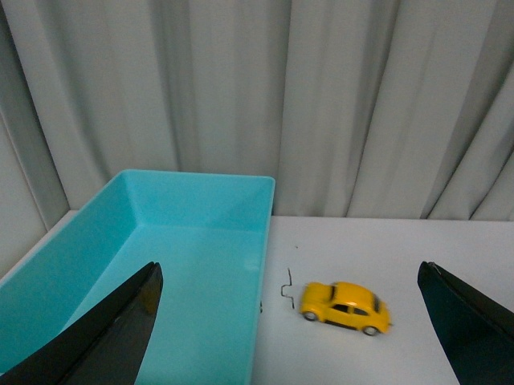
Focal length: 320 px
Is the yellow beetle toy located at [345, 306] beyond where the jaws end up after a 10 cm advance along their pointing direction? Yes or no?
Yes.
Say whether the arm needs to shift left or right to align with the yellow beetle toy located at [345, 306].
Right.
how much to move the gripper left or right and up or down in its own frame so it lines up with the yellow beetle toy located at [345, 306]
9.5 cm to the right, then 22.6 cm down.
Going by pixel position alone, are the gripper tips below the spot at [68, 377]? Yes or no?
No.
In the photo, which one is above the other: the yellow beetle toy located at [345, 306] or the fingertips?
The fingertips.
